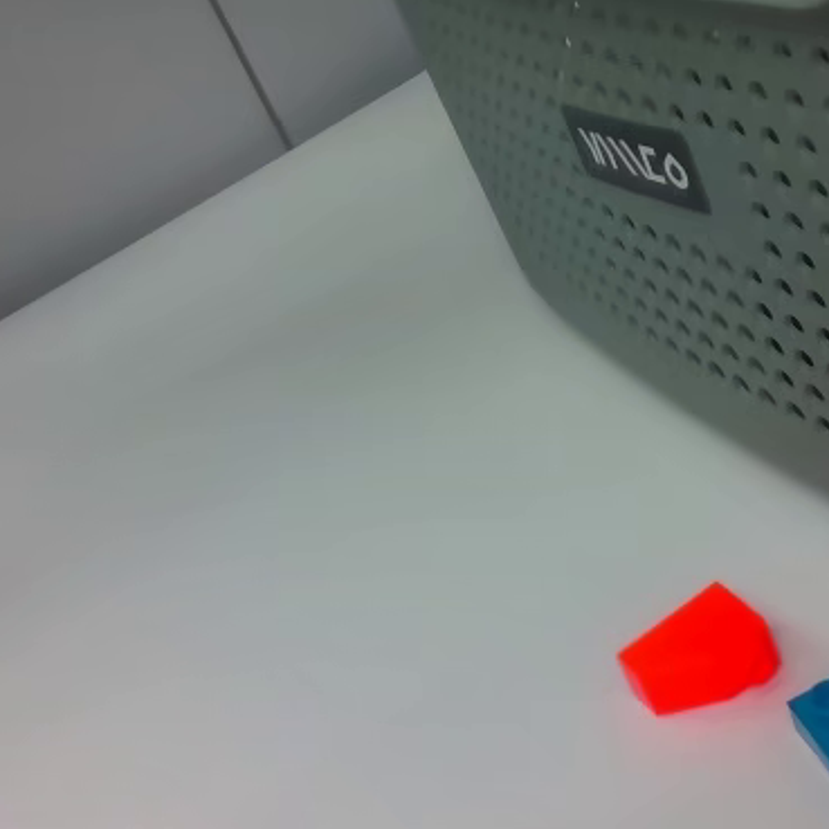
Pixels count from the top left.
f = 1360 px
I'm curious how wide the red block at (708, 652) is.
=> around 23 mm
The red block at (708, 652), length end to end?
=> around 33 mm
